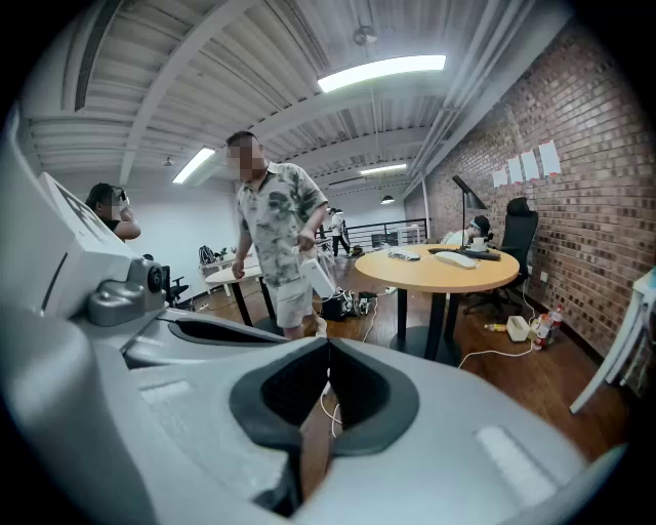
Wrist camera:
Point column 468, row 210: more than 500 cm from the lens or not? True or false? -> False
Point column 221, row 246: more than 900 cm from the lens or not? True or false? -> False
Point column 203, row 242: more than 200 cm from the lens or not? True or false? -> True
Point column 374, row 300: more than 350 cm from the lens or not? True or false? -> False
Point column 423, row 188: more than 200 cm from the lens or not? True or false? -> True
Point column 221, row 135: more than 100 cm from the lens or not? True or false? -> True
